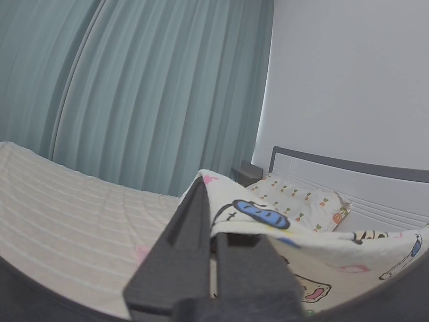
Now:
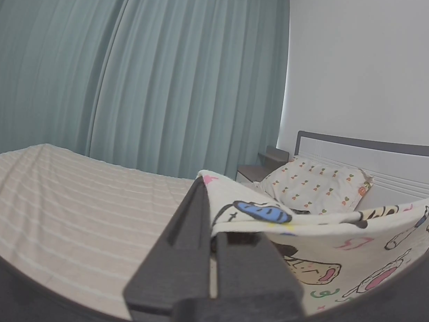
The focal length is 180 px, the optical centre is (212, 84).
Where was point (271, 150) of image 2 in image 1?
[245, 166]
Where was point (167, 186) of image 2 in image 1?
[123, 198]
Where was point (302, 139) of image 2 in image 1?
[278, 155]
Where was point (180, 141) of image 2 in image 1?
[146, 150]
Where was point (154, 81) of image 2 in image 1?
[123, 86]
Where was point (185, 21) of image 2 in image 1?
[161, 26]
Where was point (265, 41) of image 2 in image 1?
[245, 50]
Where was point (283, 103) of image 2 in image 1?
[261, 116]
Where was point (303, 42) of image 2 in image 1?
[283, 54]
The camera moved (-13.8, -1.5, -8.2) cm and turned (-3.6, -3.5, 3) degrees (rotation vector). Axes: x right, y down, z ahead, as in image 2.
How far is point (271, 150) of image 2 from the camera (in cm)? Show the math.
In image 1: (245, 166)
Lens distortion: too large to triangulate
Depth by eye ≈ 163.4 cm
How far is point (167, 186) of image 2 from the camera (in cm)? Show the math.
In image 1: (123, 198)
Lens distortion: too large to triangulate
Depth by eye ≈ 99.6 cm
